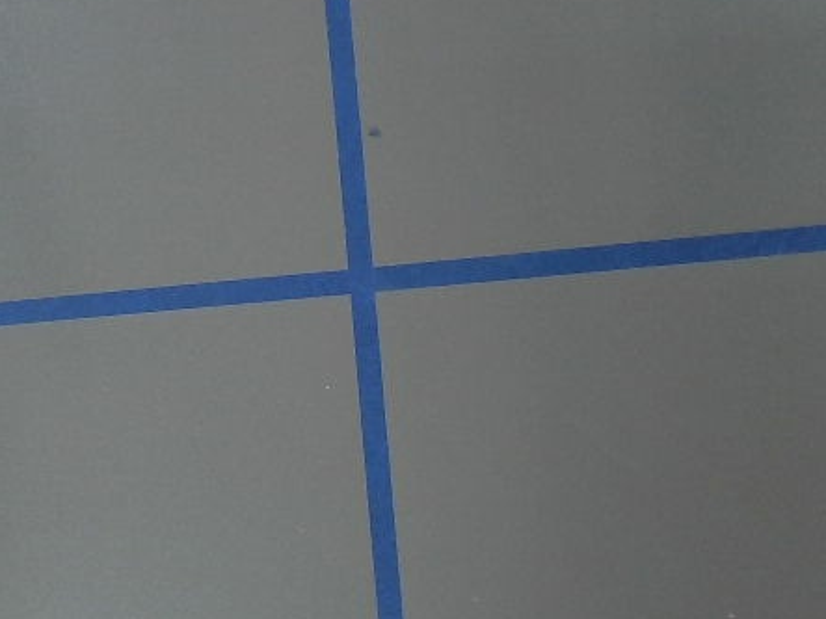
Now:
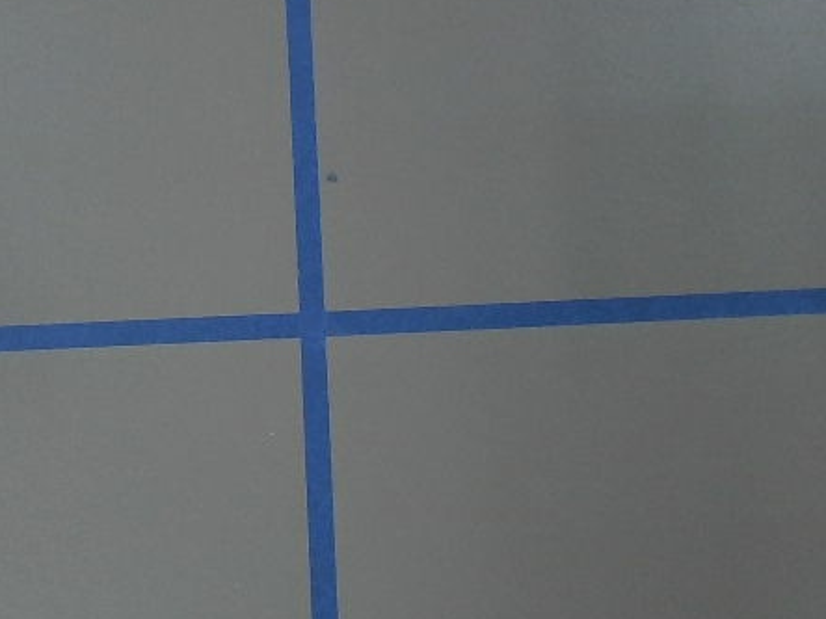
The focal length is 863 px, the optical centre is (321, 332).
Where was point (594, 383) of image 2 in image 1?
[645, 327]
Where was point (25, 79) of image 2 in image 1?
[72, 52]
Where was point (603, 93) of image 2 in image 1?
[653, 27]
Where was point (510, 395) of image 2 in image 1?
[560, 342]
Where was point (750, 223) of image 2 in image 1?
[811, 155]
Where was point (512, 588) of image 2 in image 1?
[565, 528]
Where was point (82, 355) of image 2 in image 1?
[145, 320]
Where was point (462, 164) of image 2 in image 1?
[506, 111]
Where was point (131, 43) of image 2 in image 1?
[171, 9]
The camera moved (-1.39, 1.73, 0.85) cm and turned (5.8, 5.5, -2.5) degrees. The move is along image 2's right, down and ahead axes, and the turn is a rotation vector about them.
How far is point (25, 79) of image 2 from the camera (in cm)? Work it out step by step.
In image 1: (72, 52)
Lens distortion: small
With the camera's turn undone = (72, 52) rotated by (-5.8, -5.5, 2.5) degrees = (-1, 126)
Disparity in y = 126 − 79 = 47 px
Pixels from centre = 126 − 332 = -206 px
Depth = (focal length × move down − pixels from centre × move ahead) ÷ disparity = (863 × 1.73 − (-206) × 0.85) ÷ 47 = (1492.99 − (-175.1)) ÷ 47 = 1668.09 ÷ 47 = 35.5 cm
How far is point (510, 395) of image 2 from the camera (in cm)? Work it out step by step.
In image 1: (560, 342)
Lens distortion: small
With the camera's turn undone = (560, 342) rotated by (-5.8, -5.5, 2.5) degrees = (472, 437)
Disparity in y = 437 − 395 = 42 px
Pixels from centre = 437 − 332 = 105 px
Depth = (focal length × move down − pixels from centre × move ahead) ÷ disparity = (863 × 1.73 − 105 × 0.85) ÷ 42 = (1492.99 − 89.25) ÷ 42 = 1403.74 ÷ 42 = 33.4 cm
